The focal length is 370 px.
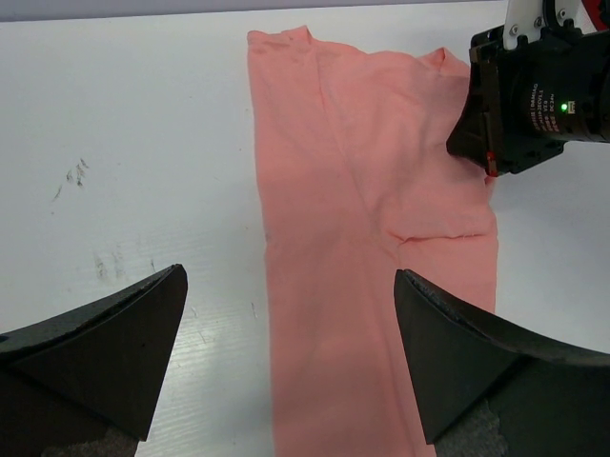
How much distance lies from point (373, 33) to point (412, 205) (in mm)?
217

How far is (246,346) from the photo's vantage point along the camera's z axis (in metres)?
0.287

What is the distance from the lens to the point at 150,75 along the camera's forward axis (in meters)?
0.357

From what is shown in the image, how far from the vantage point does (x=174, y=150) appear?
33.4 cm

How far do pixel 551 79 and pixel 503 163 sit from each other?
0.207 ft

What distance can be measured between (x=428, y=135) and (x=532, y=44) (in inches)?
5.14

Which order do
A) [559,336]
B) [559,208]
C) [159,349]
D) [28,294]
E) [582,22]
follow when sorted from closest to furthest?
1. [159,349]
2. [28,294]
3. [559,336]
4. [559,208]
5. [582,22]

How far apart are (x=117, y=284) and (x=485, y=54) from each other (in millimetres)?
309

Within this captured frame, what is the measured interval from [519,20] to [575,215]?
23.5 centimetres

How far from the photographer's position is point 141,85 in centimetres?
35.2

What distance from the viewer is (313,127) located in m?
0.354

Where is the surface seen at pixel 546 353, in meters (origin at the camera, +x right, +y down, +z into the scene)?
(0.045, 0.023, 0.068)

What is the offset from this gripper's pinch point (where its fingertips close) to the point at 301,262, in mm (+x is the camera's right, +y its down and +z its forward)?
(4, 8, 161)

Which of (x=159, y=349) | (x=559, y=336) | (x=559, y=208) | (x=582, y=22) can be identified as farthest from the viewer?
(x=582, y=22)

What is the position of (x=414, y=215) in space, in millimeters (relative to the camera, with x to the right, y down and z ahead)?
(101, -14, 339)

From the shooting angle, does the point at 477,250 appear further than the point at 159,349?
Yes

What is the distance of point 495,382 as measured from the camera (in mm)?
72

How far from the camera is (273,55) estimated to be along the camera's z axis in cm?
38.0

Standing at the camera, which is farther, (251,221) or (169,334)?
(251,221)

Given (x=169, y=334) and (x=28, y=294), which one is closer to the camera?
(x=169, y=334)

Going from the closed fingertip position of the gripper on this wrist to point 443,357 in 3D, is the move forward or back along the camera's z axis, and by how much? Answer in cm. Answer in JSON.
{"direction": "back", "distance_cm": 5.1}

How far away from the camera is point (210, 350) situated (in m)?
0.282

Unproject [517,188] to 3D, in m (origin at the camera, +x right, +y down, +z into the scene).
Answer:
(0.218, -0.044, 0.377)

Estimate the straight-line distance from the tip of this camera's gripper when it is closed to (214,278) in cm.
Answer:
16.7

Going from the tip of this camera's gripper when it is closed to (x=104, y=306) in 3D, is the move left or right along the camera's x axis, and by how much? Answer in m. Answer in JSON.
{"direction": "left", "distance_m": 0.047}

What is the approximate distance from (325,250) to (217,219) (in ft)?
0.313

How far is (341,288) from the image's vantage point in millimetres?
306
